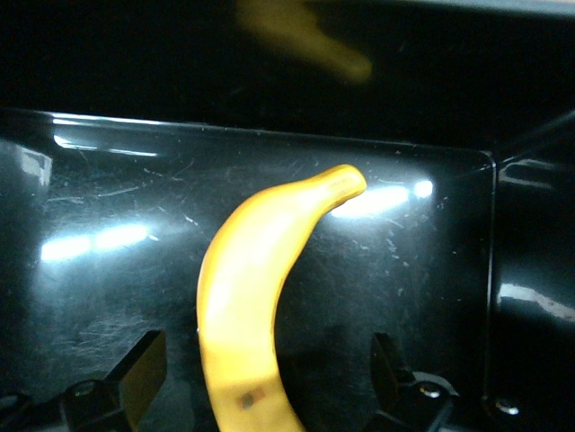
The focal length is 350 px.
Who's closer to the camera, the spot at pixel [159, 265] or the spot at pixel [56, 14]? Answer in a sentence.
The nearer to the camera, of the spot at pixel [159, 265] and the spot at pixel [56, 14], is the spot at pixel [56, 14].
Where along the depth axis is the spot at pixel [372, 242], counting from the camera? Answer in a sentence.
The z-distance from the camera to the spot at pixel [372, 242] is 186 mm.
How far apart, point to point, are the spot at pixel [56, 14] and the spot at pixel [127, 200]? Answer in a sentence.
The spot at pixel [56, 14] and the spot at pixel [127, 200] sit about 92 mm from each other.
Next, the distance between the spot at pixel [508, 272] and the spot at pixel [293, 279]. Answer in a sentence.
The Euclidean distance from the spot at pixel [508, 272] to the spot at pixel [293, 279] measures 111 mm.
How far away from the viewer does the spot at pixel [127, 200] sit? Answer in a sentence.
Measured from the camera, the spot at pixel [127, 200] is 184 mm away.
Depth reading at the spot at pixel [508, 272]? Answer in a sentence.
The spot at pixel [508, 272] is at a depth of 177 mm.
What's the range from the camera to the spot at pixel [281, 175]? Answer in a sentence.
From the lens, the spot at pixel [281, 175] is about 187 mm away.
